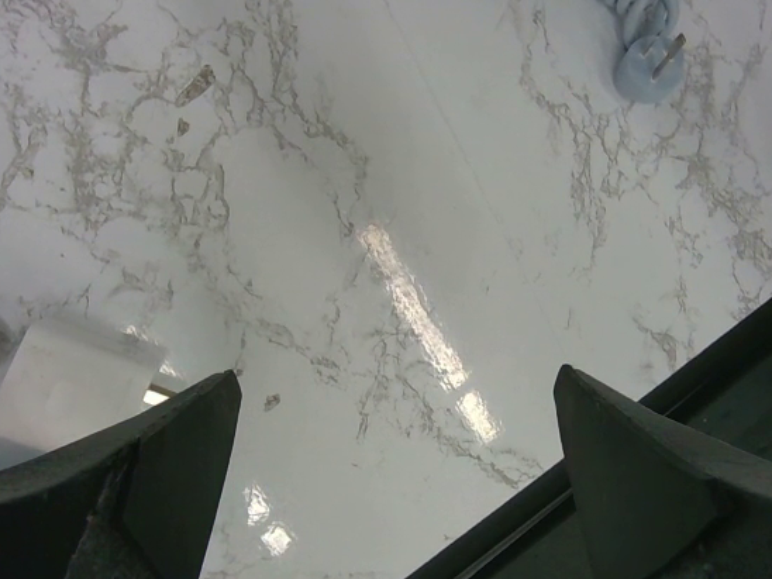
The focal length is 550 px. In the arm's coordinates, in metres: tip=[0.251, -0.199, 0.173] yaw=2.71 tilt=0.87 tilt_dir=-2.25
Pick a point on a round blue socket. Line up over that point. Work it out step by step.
Round blue socket: at (644, 83)
Spot straight below the gripper: (316, 336)
Error right in the picture ≈ 0.199 m
Error up in the picture ≈ 0.150 m
Picture right, in the arm's axes = (cos(yaw), sin(yaw)) = (cos(2.71), sin(2.71)) = (-0.908, 0.418)
Picture up, in the arm's axes = (-sin(yaw), cos(yaw)) = (-0.418, -0.908)
Move = error right × picture right + error up × picture up = 0.199 × (-0.908, 0.418) + 0.150 × (-0.418, -0.908) = (-0.243, -0.053) m
Target = tip + move = (0.251, -0.199) + (-0.243, -0.053) = (0.008, -0.252) m
Length of the move = √((-0.243)² + (-0.053)²) = 0.249 m
Lined up to begin with (within 0.02 m)? 0.249 ≥ 0.02, so no
